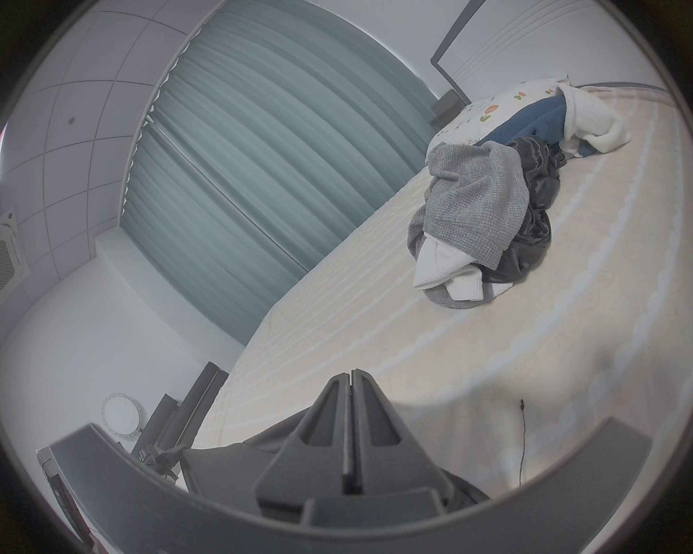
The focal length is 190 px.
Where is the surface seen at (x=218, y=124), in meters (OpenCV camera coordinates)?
(-1.054, -1.256, 1.076)

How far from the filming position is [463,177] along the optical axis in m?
0.175

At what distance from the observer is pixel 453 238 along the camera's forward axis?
0.546 ft

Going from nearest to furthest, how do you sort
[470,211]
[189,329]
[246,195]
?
[470,211] → [246,195] → [189,329]

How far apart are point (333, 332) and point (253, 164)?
151.9 centimetres

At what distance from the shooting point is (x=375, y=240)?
2.141 feet

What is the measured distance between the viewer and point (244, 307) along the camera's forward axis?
6.474 feet

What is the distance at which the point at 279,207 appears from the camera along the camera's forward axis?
4.722ft

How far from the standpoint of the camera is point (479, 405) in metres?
0.118

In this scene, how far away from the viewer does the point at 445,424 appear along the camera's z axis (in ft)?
0.418

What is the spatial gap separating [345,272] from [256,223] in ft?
4.060

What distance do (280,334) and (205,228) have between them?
152.6cm

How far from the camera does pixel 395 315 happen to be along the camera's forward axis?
0.959 feet

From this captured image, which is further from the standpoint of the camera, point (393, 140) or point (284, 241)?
point (284, 241)

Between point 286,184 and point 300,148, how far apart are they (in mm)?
304

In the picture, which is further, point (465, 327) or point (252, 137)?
point (252, 137)

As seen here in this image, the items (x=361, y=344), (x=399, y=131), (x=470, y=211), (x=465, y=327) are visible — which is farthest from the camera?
(x=399, y=131)

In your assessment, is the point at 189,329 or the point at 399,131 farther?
the point at 189,329

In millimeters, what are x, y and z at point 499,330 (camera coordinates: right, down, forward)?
(152, 53, 150)

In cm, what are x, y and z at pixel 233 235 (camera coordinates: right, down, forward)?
(-105.2, -39.0, 156.6)

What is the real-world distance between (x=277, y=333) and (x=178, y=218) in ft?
5.794

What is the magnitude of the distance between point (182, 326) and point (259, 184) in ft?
6.340

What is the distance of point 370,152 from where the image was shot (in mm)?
1214
